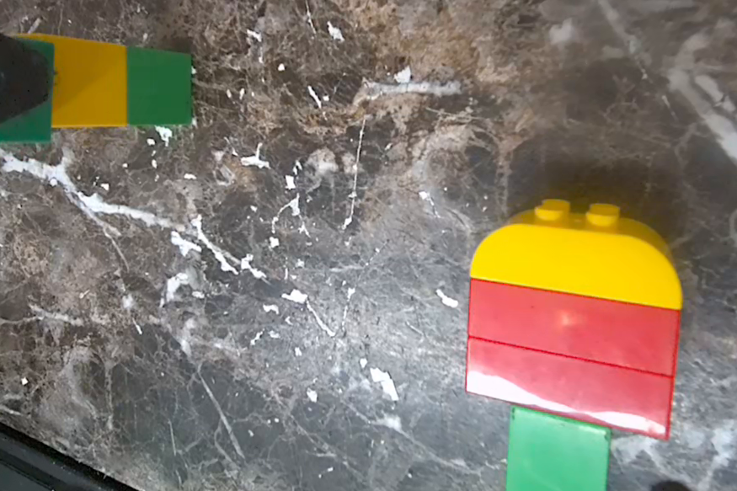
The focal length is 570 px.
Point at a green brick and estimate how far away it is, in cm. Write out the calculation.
Pixel: (555, 449)
Edges: (507, 471), (607, 480)
Apparent span = sqrt((607 - 507)^2 + (480 - 471)^2) = 100 px
Real span ≈ 3.2 cm
Depth = focal length * real span / apparent span = 570 * 3.2 / 100 = 18.2 cm
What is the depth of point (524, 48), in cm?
20.8
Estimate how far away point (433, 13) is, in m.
0.22
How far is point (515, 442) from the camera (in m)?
0.19
